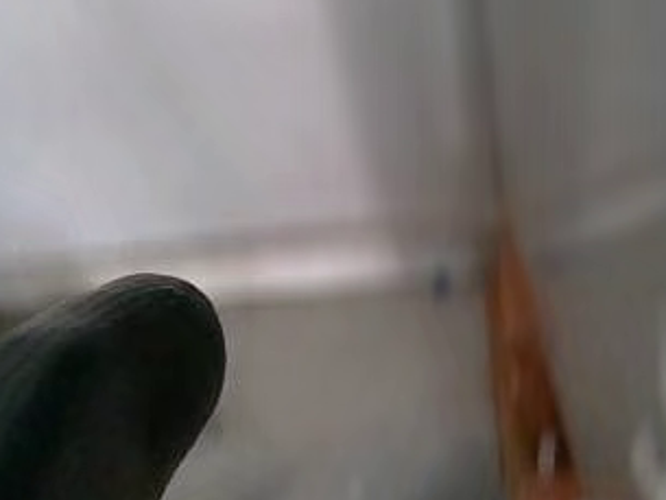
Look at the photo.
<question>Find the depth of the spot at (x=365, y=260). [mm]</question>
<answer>The spot at (x=365, y=260) sits about 910 mm away.</answer>
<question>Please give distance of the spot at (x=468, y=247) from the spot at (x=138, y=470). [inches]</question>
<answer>My estimate is 32.7 in.</answer>
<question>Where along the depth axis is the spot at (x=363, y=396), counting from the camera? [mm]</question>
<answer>Roughly 855 mm from the viewpoint.</answer>
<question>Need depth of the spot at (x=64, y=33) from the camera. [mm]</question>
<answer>Around 707 mm.</answer>
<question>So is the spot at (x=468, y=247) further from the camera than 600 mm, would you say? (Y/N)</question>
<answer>Y</answer>
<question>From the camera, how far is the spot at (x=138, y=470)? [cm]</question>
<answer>Maybe 8.4 cm.</answer>
